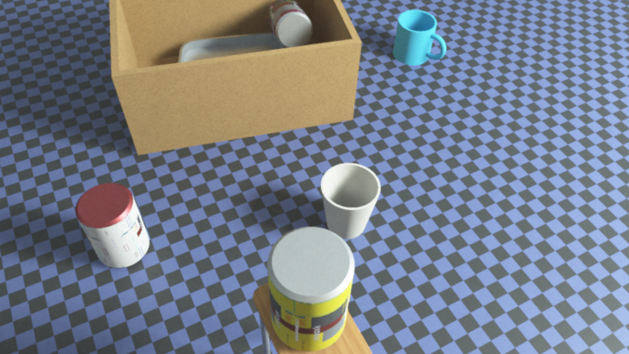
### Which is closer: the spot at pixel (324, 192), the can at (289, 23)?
the spot at pixel (324, 192)

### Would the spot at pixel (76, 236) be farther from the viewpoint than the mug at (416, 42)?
nope

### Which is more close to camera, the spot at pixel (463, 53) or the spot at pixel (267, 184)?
the spot at pixel (267, 184)

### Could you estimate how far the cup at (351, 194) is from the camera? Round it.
approx. 83 cm

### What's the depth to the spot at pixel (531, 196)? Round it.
approx. 88 cm

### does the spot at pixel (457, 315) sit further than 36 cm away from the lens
yep

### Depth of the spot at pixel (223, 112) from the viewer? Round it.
approx. 89 cm

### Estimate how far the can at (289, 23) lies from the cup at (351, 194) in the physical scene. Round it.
approx. 32 cm

